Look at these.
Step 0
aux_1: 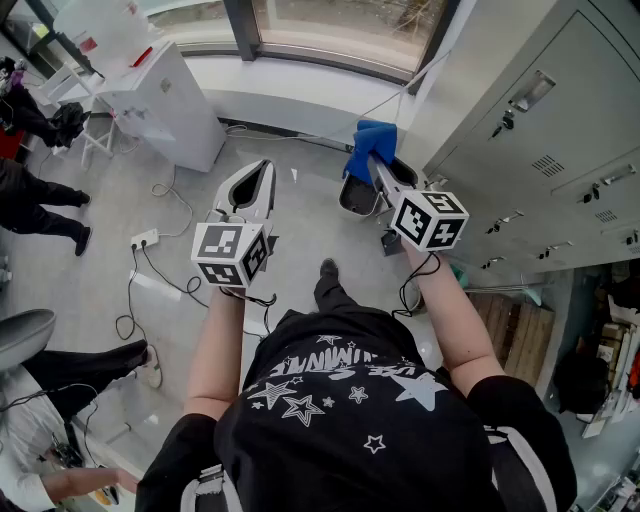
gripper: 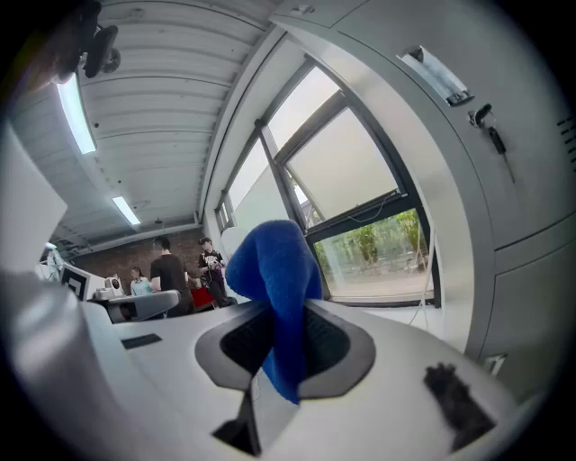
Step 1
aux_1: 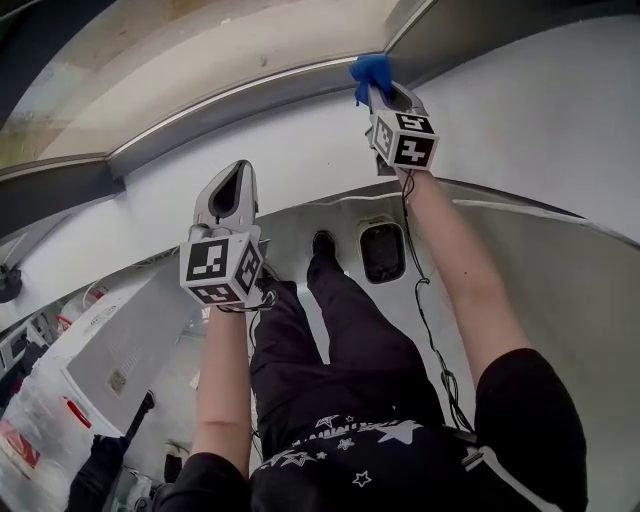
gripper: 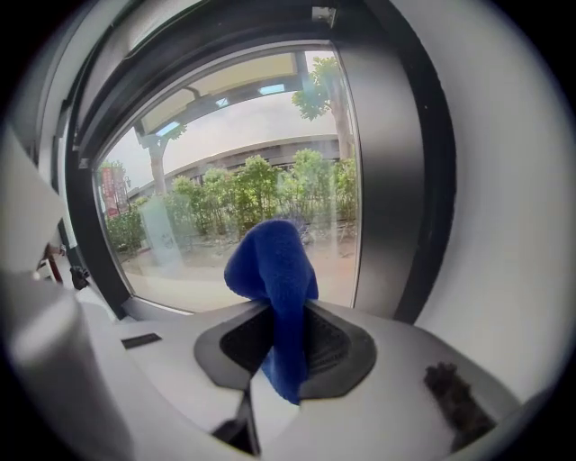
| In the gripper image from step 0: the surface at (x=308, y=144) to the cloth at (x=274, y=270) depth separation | 103 cm. |
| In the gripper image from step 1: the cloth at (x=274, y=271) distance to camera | 9 cm. |
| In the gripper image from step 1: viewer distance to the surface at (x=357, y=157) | 17 cm. |
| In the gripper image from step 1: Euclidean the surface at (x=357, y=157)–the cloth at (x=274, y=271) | 19 cm. |
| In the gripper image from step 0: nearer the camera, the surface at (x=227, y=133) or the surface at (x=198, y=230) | The surface at (x=227, y=133). |
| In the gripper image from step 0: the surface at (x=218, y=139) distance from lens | 153 cm. |
